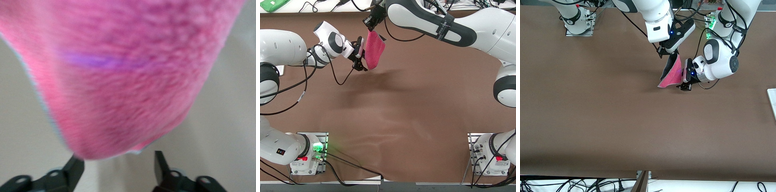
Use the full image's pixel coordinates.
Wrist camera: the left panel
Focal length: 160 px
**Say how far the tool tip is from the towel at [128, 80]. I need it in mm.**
94

